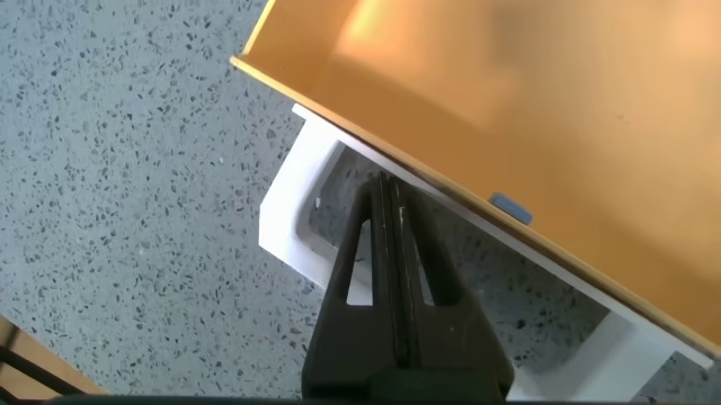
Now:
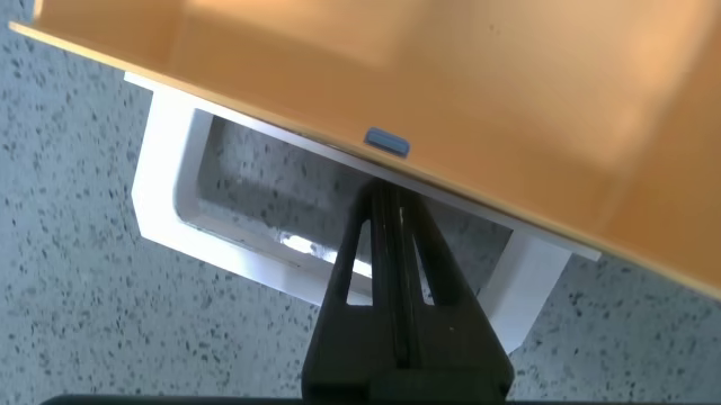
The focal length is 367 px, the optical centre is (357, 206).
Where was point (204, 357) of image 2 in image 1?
[292, 343]
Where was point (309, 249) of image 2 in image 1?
hidden
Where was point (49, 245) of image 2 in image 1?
[172, 205]
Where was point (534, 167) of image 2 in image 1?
[684, 211]
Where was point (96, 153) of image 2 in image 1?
[239, 127]
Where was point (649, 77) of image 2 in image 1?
out of view
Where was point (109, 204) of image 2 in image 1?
[239, 176]
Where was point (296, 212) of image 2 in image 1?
hidden
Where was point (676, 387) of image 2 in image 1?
out of view
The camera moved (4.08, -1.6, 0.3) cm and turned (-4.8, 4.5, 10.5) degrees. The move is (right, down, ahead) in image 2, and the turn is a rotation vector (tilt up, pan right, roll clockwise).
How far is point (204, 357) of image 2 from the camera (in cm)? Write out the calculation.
In image 1: (292, 343)
Lens distortion: small
Without the rotation = (292, 343) rotated by (4.8, -4.5, -10.5) degrees = (287, 323)
Shift in x = 287 - 204 = 83 px
Pixels from centre = 287 - 357 = -70 px
Depth = (focal length · move right - pixels from centre · move ahead) / shift = (367 · 4.08 - (-70) · 0.3) / 83 = (1497.36 - (-21)) / 83 = 1518.36 / 83 = 18.3 cm
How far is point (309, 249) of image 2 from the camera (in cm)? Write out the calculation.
In image 1: hidden, so can't triangulate
Depth ≈ 16.5 cm
